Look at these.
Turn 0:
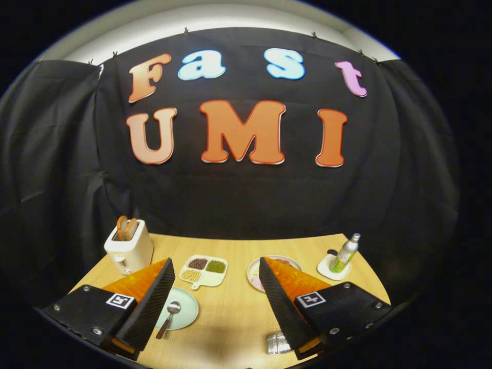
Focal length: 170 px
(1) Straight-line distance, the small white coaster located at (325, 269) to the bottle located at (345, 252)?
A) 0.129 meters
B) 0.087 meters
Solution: A) 0.129 meters
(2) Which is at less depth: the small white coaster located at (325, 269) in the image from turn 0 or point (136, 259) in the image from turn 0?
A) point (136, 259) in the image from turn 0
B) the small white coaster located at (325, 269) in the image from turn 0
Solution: A) point (136, 259) in the image from turn 0
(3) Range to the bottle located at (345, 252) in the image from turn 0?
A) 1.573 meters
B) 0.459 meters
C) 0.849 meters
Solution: B) 0.459 meters
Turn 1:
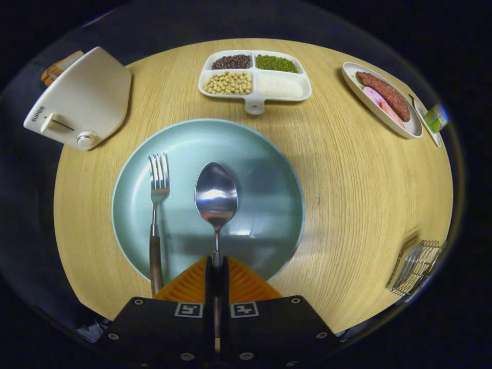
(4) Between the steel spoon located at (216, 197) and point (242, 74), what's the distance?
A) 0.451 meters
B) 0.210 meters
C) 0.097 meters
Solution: B) 0.210 meters
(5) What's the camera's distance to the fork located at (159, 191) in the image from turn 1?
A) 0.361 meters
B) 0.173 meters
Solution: B) 0.173 meters
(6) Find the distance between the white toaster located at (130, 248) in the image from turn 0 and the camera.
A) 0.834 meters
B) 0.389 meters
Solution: B) 0.389 meters
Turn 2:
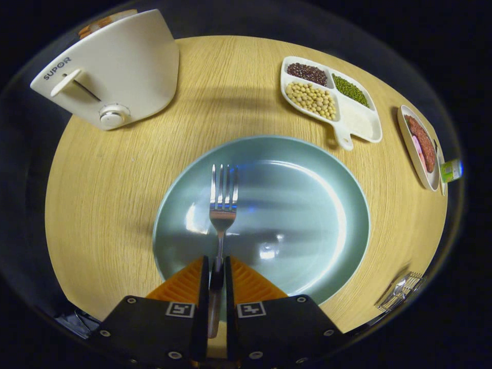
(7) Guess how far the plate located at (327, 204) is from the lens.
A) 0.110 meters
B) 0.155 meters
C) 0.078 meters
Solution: B) 0.155 meters
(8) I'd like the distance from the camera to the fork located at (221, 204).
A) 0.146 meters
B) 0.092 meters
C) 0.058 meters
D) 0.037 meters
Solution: A) 0.146 meters
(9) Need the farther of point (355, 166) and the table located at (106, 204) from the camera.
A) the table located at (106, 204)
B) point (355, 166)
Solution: B) point (355, 166)
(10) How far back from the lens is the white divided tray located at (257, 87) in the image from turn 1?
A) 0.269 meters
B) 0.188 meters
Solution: B) 0.188 meters
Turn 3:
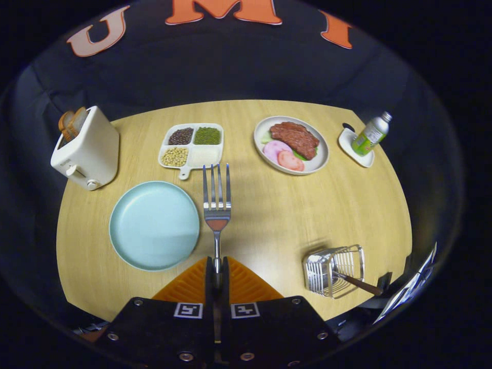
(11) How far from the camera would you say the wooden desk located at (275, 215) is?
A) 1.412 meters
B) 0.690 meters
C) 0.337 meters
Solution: C) 0.337 meters
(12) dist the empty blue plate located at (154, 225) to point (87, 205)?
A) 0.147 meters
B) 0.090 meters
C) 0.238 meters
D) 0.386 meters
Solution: C) 0.238 meters
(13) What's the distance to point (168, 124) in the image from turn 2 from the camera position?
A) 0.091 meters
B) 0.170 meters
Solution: B) 0.170 meters
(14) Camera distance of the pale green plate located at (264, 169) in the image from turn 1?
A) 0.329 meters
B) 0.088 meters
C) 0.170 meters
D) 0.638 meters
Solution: C) 0.170 meters
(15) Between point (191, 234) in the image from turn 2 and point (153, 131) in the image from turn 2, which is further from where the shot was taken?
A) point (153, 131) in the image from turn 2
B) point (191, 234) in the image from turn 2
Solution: A) point (153, 131) in the image from turn 2
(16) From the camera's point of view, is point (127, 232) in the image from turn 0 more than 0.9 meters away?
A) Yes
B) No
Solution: B) No
